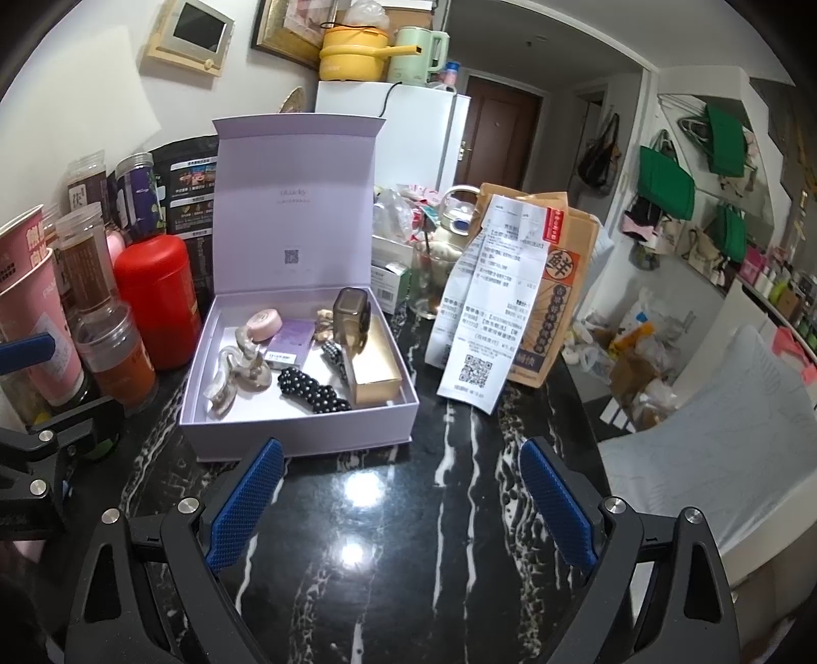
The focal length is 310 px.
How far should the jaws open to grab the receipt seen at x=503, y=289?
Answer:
76 mm
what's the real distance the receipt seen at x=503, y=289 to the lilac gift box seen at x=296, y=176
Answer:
305 mm
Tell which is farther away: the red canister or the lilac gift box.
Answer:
the lilac gift box
